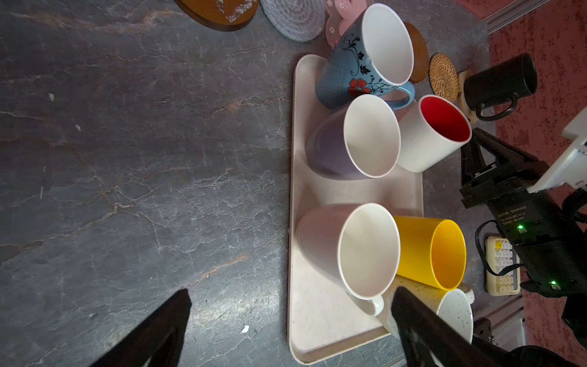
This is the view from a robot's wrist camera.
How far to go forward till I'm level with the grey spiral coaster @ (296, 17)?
295 millimetres
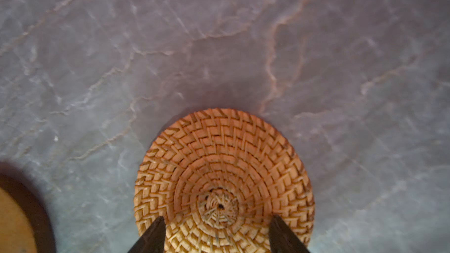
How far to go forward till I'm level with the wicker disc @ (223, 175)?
16 millimetres
